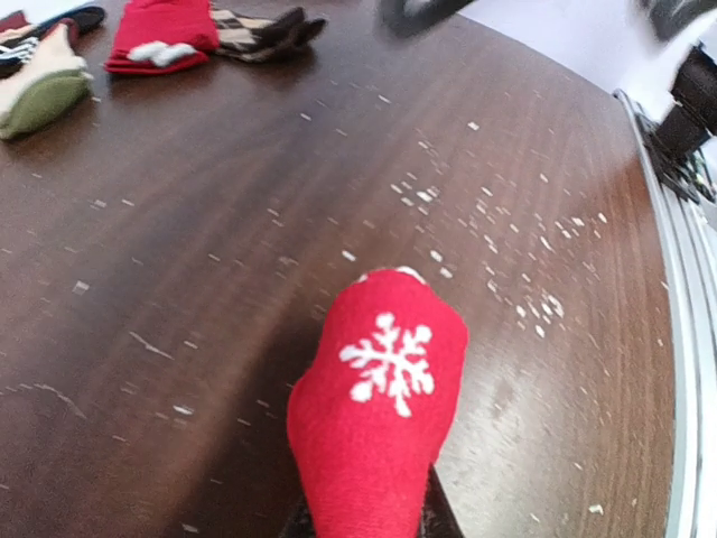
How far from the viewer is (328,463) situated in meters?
0.064

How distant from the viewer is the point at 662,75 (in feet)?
1.481

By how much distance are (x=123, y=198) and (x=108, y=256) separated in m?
0.035

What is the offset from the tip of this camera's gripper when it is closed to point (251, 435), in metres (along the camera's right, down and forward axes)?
(-0.039, -0.001, 0.019)

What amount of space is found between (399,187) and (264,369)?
0.118 m

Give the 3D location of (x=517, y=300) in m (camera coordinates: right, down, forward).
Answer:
(0.071, 0.010, 0.170)

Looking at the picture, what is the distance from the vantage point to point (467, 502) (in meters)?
0.114

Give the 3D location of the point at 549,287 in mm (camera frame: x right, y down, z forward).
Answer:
(94, 4, 181)

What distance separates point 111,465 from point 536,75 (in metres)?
0.512

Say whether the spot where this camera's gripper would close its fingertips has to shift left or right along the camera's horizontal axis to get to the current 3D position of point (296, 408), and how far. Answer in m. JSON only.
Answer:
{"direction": "left", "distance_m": 0.017}

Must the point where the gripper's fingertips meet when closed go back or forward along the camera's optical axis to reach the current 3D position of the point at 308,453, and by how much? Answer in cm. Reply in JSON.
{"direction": "back", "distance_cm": 2.5}

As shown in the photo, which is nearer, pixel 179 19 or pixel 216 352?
pixel 216 352

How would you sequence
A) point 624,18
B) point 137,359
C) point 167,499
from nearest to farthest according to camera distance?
point 167,499 < point 137,359 < point 624,18

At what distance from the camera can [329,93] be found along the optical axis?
0.239 m

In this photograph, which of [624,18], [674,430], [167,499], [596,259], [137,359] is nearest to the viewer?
[167,499]

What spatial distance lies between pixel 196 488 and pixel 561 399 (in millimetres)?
148

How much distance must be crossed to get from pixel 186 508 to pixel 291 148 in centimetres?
17.7

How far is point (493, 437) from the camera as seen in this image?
0.130 m

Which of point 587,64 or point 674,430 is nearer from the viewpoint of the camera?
point 674,430

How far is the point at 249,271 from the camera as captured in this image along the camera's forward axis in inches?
5.79

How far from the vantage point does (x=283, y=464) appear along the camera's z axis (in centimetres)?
11.0

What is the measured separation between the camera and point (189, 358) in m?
0.122

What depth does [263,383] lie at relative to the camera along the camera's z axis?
0.123 meters

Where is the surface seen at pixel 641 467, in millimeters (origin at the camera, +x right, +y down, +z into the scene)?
(130, 90, 132)

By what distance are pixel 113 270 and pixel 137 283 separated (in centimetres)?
1.4

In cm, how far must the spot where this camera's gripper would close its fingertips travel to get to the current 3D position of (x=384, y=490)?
3.6

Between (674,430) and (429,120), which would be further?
(429,120)
